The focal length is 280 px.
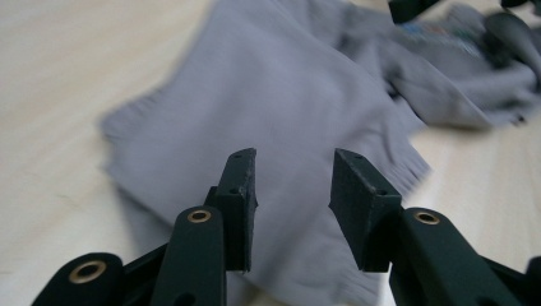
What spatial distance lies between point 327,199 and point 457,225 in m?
0.089

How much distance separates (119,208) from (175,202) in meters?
0.034

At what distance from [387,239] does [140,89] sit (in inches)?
8.28

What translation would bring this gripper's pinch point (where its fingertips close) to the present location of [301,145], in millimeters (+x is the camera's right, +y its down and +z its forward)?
(12, -13, 83)

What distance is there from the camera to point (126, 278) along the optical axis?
0.058 metres

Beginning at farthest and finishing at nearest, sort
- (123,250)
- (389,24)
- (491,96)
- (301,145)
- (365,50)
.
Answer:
(389,24) → (365,50) → (491,96) → (301,145) → (123,250)

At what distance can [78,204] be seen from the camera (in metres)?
0.164

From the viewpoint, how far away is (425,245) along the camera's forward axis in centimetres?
5.8

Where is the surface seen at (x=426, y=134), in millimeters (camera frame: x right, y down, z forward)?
(126, -15, 223)

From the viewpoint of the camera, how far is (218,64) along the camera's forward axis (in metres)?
0.221

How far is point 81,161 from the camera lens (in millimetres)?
179

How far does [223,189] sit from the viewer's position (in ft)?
0.249

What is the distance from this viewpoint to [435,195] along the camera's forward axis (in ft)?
0.628

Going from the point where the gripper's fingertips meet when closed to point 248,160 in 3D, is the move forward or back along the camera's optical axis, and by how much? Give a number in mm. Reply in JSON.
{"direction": "back", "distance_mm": 19}

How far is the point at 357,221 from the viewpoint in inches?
3.20

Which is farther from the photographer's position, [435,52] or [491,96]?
[435,52]

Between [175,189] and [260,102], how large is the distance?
89 millimetres

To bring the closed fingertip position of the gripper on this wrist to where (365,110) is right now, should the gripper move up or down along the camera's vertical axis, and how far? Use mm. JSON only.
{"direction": "up", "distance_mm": 41}

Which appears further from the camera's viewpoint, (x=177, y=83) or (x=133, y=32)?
(x=133, y=32)

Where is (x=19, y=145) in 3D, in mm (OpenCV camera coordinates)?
(-165, -5, 181)

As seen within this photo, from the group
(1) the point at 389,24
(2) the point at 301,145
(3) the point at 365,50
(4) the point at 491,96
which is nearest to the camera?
(2) the point at 301,145

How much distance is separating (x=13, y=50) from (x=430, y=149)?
1.145ft

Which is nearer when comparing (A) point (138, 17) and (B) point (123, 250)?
(B) point (123, 250)

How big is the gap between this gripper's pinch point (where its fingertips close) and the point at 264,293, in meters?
0.070

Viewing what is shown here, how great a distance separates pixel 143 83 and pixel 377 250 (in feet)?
0.704

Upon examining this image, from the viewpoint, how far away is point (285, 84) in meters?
0.220

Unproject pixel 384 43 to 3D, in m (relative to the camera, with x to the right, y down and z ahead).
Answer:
(0.109, -0.104, 0.263)
